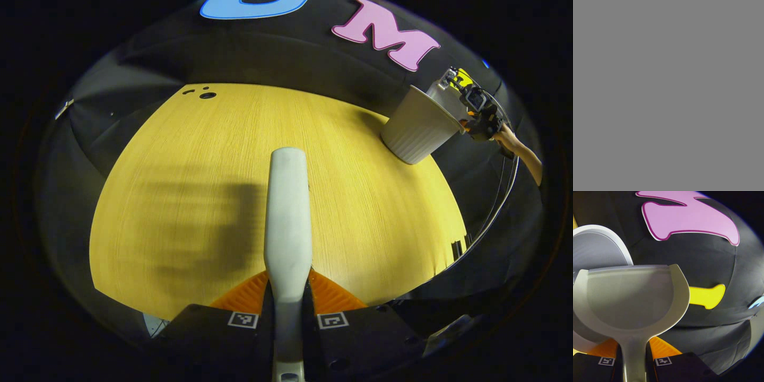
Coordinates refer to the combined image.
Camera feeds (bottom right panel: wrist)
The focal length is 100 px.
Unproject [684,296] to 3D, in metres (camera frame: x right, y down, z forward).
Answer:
(0.027, 0.018, 0.157)

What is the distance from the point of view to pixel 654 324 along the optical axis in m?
0.14

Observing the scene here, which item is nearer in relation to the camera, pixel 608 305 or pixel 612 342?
pixel 612 342

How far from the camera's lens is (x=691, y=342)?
53.9 centimetres

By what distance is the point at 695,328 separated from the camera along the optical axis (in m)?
0.56

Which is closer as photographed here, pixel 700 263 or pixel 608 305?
pixel 608 305

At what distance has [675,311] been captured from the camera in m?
0.15

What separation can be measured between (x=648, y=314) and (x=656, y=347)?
68mm

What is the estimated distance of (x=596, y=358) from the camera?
0.132 feet

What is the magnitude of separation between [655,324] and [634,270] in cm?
11.4

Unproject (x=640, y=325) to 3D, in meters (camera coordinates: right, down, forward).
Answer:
(-0.042, 0.071, 0.135)

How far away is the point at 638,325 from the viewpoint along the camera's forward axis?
0.439 feet

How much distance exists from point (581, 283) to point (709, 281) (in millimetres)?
380

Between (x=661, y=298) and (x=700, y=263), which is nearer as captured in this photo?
(x=661, y=298)

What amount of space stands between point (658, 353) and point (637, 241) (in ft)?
1.00

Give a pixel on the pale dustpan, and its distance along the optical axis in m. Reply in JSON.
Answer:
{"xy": [628, 301], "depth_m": 0.143}

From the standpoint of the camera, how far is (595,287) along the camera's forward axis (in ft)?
0.42

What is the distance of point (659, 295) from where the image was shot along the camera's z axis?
0.540 ft
